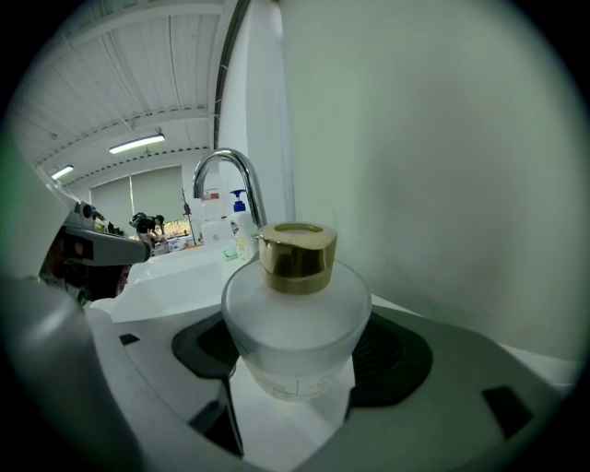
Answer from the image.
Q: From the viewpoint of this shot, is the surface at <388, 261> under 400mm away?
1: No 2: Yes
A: 2
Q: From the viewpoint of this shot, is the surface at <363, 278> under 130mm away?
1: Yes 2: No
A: 2
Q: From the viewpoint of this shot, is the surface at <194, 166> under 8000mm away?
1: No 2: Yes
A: 2
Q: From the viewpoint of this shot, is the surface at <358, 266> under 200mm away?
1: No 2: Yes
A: 1
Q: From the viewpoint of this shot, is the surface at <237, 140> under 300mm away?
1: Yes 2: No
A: 2
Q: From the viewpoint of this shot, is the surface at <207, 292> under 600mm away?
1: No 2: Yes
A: 2
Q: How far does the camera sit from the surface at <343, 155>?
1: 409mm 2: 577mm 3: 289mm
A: 3
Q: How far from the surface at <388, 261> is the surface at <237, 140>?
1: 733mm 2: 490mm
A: 1
